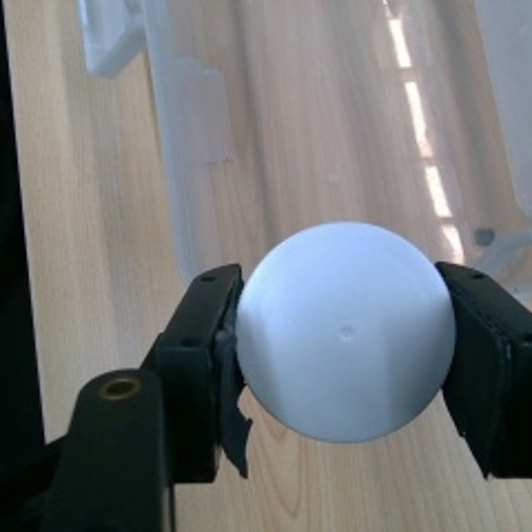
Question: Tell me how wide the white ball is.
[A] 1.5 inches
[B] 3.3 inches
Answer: A

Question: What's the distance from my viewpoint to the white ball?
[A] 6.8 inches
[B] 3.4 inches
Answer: B

